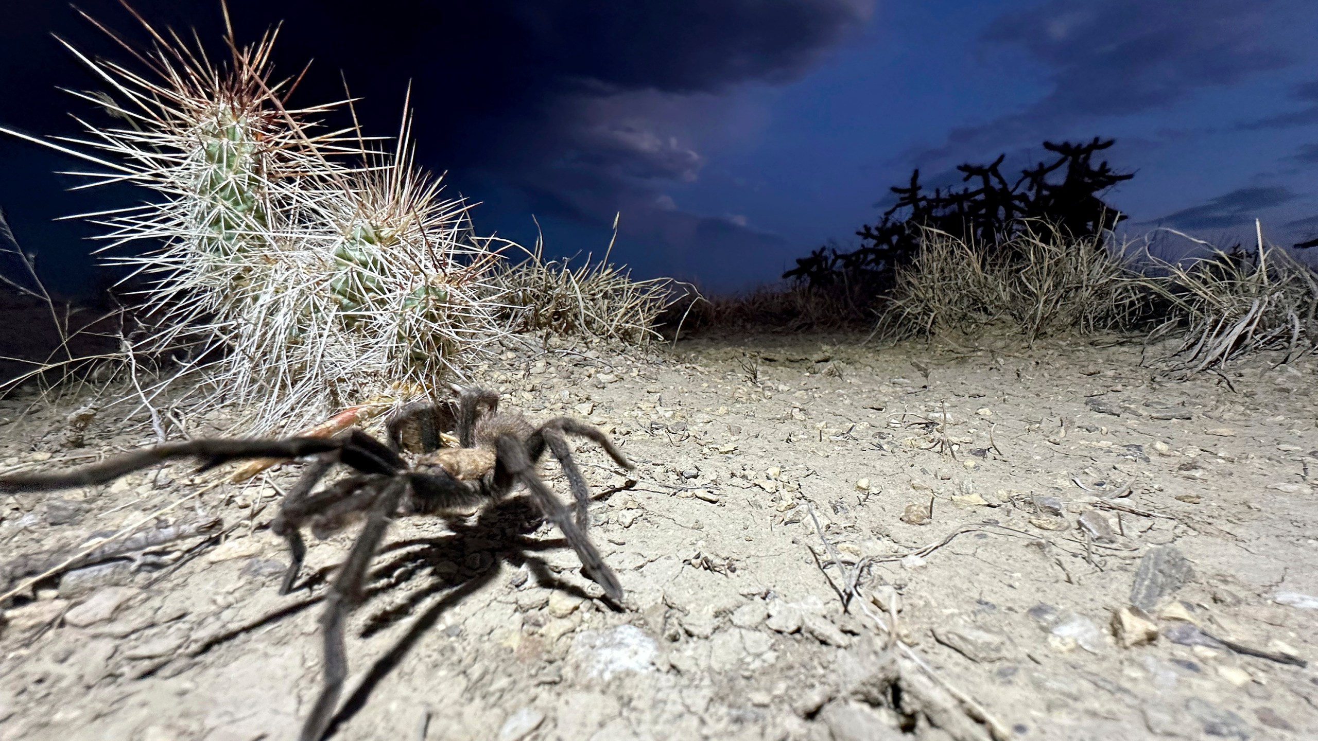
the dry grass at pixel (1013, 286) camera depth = 75.1cm
